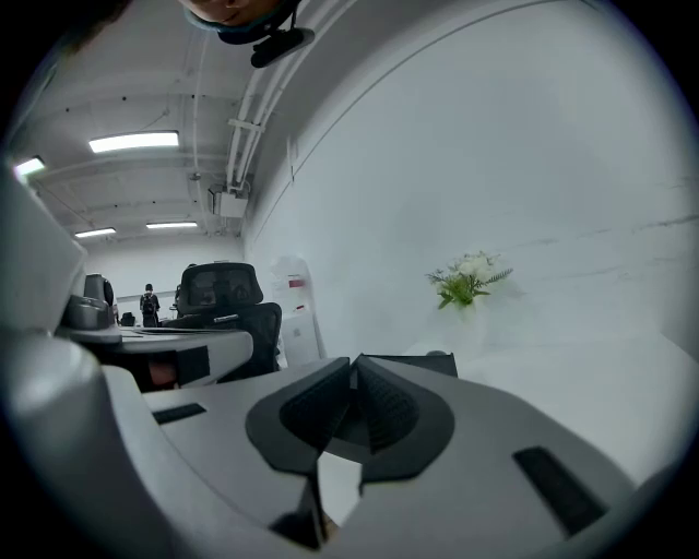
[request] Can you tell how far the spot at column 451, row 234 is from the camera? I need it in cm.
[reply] 51.4cm
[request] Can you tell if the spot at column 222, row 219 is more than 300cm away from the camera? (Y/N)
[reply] Y
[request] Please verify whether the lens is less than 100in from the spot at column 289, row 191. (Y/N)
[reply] Y
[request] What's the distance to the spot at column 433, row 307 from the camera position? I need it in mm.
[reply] 591mm
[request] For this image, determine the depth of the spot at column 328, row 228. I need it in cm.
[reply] 106.0cm
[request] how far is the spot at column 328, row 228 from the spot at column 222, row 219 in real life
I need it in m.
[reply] 4.541m
